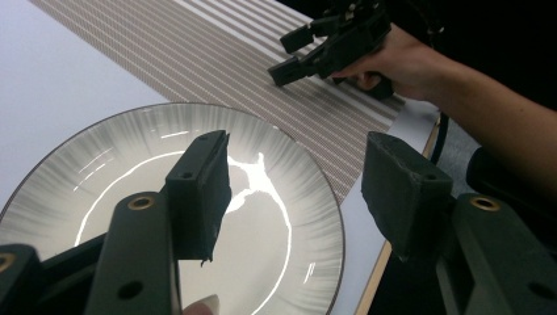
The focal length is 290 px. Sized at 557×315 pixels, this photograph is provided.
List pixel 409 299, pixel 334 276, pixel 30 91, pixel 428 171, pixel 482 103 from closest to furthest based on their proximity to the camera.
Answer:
pixel 428 171, pixel 334 276, pixel 409 299, pixel 30 91, pixel 482 103

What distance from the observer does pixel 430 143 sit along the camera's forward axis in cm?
33.6

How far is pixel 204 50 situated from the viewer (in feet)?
1.15

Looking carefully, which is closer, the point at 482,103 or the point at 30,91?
the point at 30,91

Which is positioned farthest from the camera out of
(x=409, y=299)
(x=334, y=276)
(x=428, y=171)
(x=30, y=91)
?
(x=30, y=91)

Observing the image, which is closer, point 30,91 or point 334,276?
point 334,276

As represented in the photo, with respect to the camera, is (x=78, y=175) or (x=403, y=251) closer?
(x=403, y=251)

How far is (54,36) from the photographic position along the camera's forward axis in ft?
1.01

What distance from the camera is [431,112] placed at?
0.37 m

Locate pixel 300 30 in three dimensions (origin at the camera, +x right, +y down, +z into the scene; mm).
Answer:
(30, -163, 366)

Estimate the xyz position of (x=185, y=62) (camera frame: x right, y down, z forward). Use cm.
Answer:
(-10.5, -10.8, 32.6)

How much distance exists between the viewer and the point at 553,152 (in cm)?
28.6

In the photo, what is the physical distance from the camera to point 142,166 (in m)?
0.21

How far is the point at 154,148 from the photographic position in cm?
21.4

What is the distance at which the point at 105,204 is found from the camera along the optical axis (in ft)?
0.61

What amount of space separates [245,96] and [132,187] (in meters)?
0.16

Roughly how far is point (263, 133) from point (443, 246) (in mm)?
165

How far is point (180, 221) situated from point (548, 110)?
379mm

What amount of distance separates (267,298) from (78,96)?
244mm

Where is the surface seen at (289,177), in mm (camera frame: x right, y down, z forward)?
(10, 16, 218)

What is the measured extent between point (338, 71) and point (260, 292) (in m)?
0.23

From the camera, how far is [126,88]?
0.28 metres
